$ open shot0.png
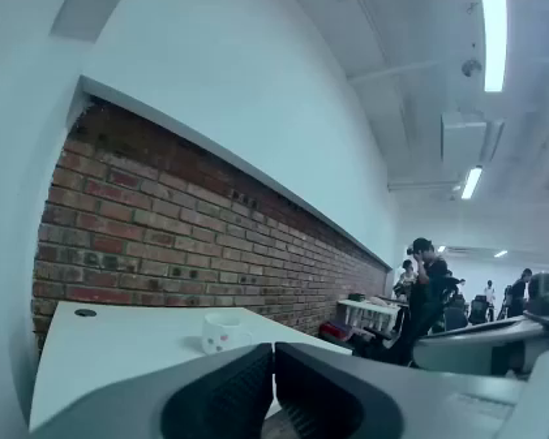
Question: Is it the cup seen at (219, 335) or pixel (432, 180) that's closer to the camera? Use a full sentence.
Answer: Depth-wise, of the cup seen at (219, 335) and pixel (432, 180), the nearer is the cup seen at (219, 335).

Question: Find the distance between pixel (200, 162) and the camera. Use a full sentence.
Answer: Relative to the camera, pixel (200, 162) sits at a depth of 33 inches.

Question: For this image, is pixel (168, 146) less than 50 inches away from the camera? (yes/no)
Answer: yes

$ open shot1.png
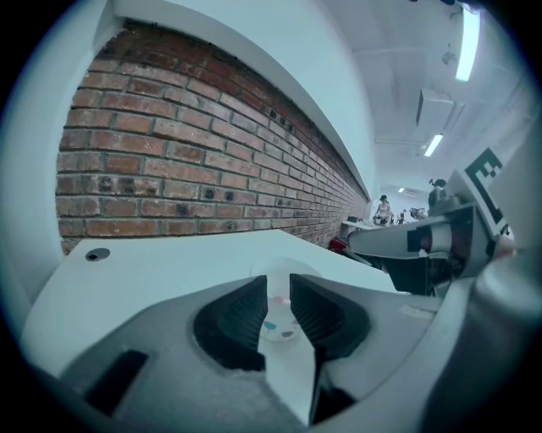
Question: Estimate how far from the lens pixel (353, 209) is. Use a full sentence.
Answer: Pixel (353, 209) lies at roughly 84 inches from the camera.

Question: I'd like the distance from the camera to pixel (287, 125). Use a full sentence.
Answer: Pixel (287, 125) appears at a camera distance of 23 inches.

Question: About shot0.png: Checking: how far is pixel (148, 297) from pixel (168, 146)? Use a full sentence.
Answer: Measured point to point, pixel (148, 297) and pixel (168, 146) are 24 inches apart.

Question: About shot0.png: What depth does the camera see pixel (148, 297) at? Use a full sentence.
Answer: Relative to the camera, pixel (148, 297) sits at a depth of 24 inches.

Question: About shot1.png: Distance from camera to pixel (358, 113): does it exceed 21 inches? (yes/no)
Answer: yes

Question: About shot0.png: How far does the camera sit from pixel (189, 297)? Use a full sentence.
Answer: The picture puts pixel (189, 297) at a depth of 30 inches.

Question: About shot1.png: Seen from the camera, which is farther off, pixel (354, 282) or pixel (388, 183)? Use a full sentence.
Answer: Of pixel (354, 282) and pixel (388, 183), the one with the larger depth is pixel (388, 183).

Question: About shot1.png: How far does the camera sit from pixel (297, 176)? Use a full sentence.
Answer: Seen from the camera, pixel (297, 176) lies at a depth of 29 inches.

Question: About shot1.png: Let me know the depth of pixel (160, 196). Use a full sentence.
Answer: The z-distance from the camera to pixel (160, 196) is 12 inches.

